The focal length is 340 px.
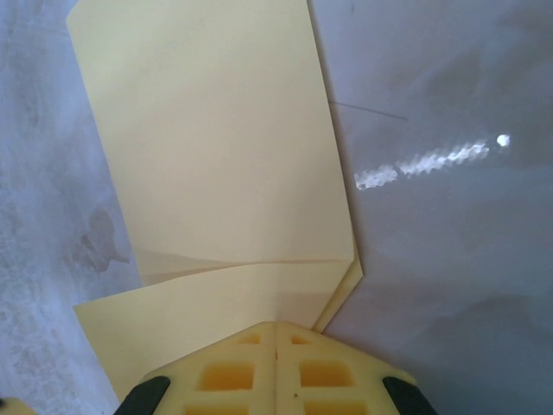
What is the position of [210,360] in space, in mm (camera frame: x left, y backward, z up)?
(14, -70, -31)

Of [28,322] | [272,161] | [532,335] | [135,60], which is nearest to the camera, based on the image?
[532,335]

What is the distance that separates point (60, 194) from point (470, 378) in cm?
18.9

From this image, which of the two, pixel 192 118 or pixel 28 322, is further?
pixel 28 322

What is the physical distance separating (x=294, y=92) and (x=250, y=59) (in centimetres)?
1.5

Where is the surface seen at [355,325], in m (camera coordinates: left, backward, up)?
(-0.018, -0.078, -0.026)

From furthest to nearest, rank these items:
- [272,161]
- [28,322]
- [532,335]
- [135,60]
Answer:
[28,322], [135,60], [272,161], [532,335]

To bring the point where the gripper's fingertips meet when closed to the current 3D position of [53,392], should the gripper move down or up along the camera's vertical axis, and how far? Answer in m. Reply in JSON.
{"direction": "down", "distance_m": 0.112}

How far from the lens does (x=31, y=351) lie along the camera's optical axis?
291 millimetres

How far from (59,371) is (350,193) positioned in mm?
279

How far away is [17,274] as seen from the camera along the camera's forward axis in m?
0.27

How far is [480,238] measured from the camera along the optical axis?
59 mm

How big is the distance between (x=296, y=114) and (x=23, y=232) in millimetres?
238

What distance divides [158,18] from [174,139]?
3.5 cm

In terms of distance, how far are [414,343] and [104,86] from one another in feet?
0.42

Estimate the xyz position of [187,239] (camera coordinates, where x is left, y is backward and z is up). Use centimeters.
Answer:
(2.9, -11.0, -0.9)

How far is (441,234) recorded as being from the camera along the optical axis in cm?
6.2

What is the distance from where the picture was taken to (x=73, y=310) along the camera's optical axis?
20.0cm

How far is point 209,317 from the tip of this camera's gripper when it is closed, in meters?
0.03

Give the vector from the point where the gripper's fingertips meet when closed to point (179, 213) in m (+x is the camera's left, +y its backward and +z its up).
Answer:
(0.032, -0.016, 0.035)

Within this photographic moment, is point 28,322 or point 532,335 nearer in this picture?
point 532,335

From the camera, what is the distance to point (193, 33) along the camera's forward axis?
90 mm

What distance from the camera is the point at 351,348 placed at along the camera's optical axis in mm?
74

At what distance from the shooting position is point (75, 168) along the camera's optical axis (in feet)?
0.51

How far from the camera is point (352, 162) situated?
7.1 centimetres

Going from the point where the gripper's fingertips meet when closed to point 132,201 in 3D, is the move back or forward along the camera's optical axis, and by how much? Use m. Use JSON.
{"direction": "forward", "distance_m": 0.034}

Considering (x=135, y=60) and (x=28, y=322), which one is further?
(x=28, y=322)
